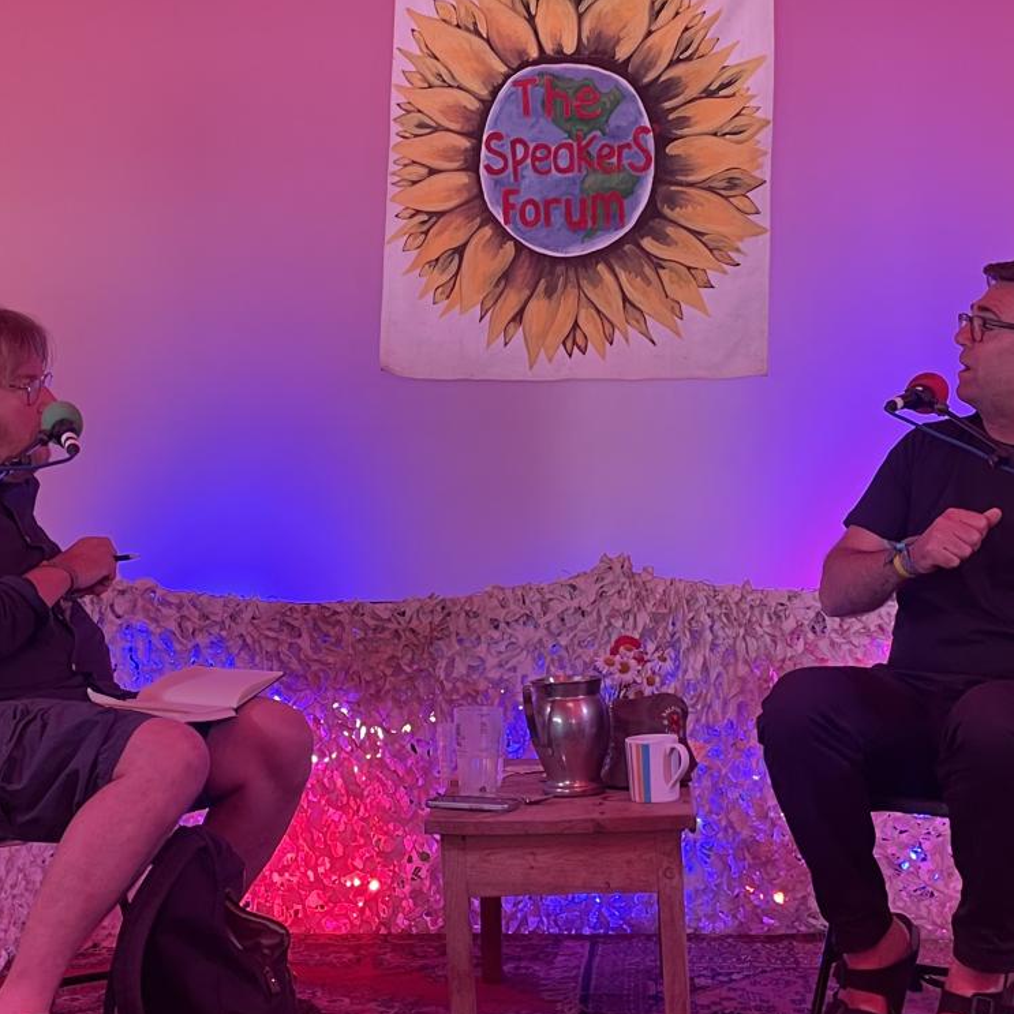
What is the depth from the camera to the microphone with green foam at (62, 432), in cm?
234.4
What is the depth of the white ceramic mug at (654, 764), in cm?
270.7
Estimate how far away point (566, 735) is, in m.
2.85
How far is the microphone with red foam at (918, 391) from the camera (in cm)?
230.1
